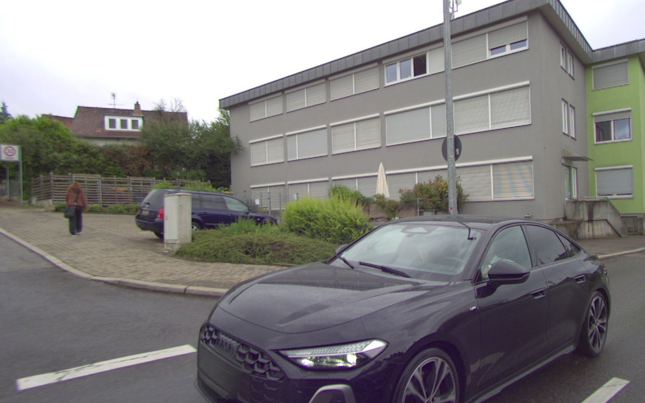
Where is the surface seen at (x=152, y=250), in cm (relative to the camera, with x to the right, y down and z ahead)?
(-411, 113, 1032)

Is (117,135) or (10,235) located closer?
(10,235)

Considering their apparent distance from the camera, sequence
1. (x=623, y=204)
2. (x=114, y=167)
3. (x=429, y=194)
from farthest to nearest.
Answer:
1. (x=114, y=167)
2. (x=623, y=204)
3. (x=429, y=194)

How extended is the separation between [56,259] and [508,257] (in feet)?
30.5

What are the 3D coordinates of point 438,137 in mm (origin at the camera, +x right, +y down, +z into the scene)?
(5890, -3128, 21530)

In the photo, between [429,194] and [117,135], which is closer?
[429,194]

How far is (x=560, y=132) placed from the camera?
66.2ft

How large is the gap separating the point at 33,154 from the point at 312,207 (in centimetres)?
2201

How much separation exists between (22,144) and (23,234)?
1620cm

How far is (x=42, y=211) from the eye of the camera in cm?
2105

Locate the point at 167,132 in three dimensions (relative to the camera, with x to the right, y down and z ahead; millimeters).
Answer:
(-11010, -4715, 30573)

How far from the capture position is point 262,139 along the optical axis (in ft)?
101

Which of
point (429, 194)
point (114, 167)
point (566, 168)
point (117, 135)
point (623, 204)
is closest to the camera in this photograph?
point (429, 194)

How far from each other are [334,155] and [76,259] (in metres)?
18.4

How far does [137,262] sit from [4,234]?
289 inches

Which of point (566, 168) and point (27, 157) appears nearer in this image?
point (566, 168)

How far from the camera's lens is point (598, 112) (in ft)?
82.9

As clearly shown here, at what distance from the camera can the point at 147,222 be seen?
37.7 feet

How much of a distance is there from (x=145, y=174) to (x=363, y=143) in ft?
54.1

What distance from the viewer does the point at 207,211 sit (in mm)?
12206

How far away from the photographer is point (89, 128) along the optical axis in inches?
1528

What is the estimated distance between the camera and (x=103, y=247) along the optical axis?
10.8 metres

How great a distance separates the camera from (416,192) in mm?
18281
